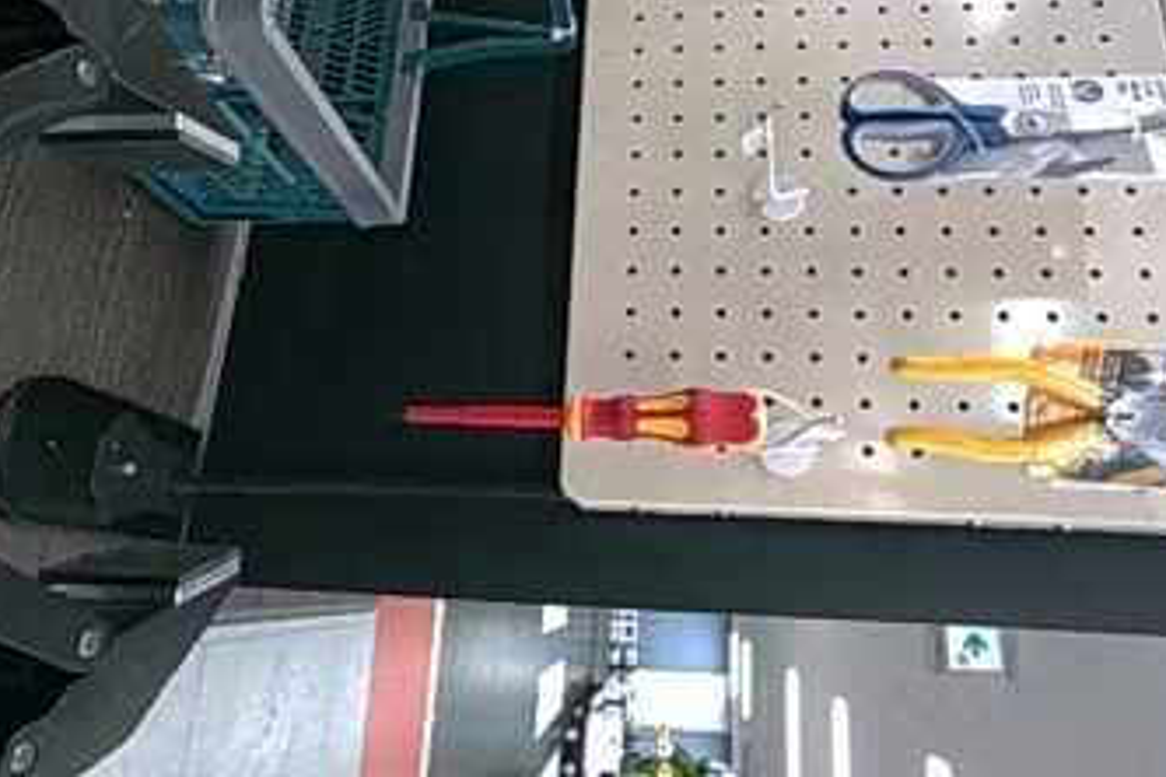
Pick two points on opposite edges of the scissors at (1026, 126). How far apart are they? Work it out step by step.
Physical span ≈ 15.3 cm
Edges: (845, 126), (1136, 126)
Span in pixels = 1136 − 845 = 291 px
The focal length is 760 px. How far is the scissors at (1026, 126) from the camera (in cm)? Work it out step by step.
Depth = focal length × physical span ÷ span in pixels = 760 × 15.3 ÷ 291 = 40.0 cm
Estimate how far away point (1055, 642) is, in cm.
196.6
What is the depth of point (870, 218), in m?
0.499
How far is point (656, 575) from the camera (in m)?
0.495
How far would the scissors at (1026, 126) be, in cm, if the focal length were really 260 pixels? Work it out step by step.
Depth = focal length × physical span ÷ span in pixels = 260 × 15.3 ÷ 291 = 13.7 cm
